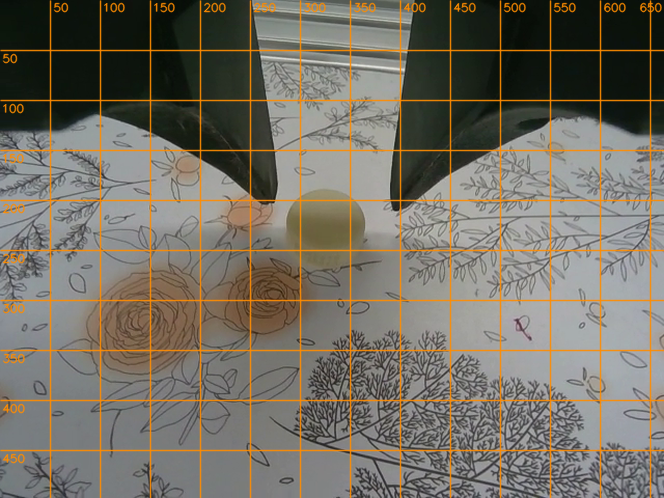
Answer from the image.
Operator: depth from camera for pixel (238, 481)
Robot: 11.7 cm.
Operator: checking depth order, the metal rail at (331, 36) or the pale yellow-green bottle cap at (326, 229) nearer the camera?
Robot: The pale yellow-green bottle cap.
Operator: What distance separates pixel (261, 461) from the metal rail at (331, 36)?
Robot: 21.7 cm.
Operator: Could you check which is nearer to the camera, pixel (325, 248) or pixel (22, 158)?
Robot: Pixel (325, 248).
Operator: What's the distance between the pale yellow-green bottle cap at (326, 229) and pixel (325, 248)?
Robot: 0.7 cm.
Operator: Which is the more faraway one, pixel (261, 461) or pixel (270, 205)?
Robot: Pixel (270, 205).
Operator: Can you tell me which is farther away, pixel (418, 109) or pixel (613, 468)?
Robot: Pixel (613, 468).
